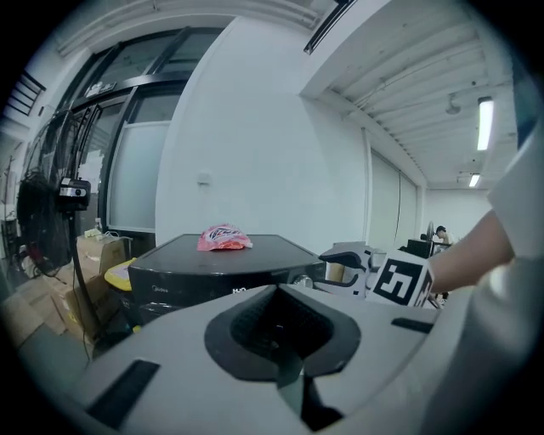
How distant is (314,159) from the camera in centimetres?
120.7

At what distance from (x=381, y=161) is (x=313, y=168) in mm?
1923

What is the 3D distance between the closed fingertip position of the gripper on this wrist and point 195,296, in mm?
274

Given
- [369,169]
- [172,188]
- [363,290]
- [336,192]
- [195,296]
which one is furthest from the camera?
[369,169]

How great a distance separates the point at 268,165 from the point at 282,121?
0.51 metres

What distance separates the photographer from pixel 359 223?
59.98 inches

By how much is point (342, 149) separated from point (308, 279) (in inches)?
63.03

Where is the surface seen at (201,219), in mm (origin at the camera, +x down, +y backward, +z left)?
(0, -922, 560)

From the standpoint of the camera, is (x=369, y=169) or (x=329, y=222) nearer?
(x=329, y=222)

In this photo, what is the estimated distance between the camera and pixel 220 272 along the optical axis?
0.913 ft

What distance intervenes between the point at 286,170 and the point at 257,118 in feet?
1.83

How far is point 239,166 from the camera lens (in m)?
0.98

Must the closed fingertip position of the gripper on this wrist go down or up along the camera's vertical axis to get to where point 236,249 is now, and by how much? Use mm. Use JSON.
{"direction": "down", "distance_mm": 62}

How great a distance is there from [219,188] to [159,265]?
794 millimetres

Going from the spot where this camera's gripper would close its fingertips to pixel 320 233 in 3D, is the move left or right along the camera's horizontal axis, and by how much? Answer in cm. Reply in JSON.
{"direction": "right", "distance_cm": 47.5}

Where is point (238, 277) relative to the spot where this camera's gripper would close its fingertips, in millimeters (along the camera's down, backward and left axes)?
(84, -174, 92)

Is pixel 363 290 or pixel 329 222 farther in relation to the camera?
pixel 329 222

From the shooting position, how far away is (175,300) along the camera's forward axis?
236 mm

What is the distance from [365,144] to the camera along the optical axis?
1500mm

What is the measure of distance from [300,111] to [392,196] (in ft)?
8.20

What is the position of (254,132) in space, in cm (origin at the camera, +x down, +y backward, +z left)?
(-77.1, -99.1, 16.9)

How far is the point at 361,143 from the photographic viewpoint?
58.44 inches

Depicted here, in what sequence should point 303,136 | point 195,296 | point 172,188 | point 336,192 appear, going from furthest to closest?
point 336,192, point 303,136, point 172,188, point 195,296

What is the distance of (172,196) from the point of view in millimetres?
832

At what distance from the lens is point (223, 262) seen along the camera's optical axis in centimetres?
34.2

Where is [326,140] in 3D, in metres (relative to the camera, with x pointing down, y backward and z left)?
(-0.895, -1.253, -0.599)

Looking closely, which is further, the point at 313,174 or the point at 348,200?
the point at 348,200
